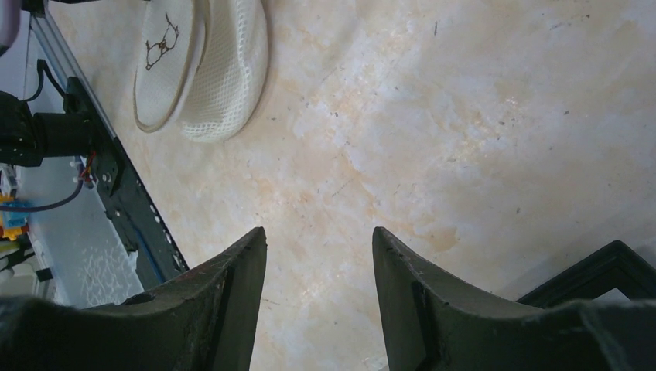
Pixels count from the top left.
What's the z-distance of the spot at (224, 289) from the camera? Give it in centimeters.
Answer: ~8.6 cm
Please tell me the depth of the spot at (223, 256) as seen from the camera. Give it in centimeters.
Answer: ~10.7 cm
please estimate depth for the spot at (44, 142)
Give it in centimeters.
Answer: ~44.3 cm
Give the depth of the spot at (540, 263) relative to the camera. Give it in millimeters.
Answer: ~178 mm
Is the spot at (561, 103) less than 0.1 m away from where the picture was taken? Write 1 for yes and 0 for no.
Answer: 0
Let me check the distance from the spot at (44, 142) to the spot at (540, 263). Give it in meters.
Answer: ~0.570 m
